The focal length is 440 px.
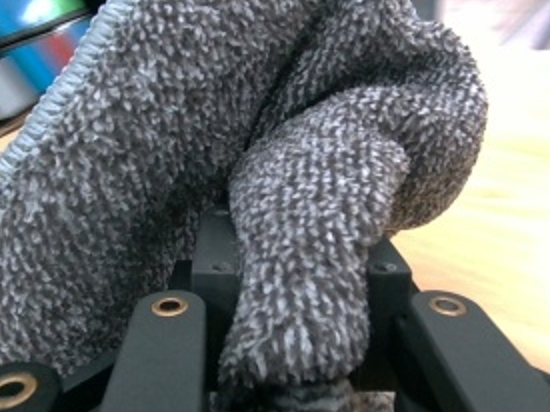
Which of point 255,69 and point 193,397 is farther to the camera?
point 255,69

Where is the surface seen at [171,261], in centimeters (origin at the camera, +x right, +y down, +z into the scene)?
(-2.6, 1.4, 10.8)

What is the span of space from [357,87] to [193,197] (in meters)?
0.045

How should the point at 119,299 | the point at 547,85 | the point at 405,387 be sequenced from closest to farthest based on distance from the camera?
the point at 405,387 < the point at 119,299 < the point at 547,85

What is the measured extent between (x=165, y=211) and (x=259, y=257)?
3.2 centimetres

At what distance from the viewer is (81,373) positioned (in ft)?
0.219

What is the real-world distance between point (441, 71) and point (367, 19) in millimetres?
21

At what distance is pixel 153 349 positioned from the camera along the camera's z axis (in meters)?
0.060

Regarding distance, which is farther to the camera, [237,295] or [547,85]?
[547,85]

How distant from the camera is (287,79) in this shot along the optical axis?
0.320 ft

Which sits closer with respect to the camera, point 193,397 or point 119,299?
point 193,397

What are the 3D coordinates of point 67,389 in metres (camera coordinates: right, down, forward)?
(-0.032, 0.028, 0.063)

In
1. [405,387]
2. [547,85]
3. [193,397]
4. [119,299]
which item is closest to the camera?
[193,397]

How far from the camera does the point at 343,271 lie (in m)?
0.073

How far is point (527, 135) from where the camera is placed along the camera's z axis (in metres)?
0.326

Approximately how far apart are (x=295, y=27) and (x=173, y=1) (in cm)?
2.6

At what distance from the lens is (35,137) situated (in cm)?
8.4

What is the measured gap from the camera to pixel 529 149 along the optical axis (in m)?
0.313

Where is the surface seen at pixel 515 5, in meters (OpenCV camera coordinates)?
(1.284, -1.080, 2.422)

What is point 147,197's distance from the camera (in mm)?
92

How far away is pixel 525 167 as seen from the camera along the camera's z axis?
297 millimetres

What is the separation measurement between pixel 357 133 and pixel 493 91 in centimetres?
35.4
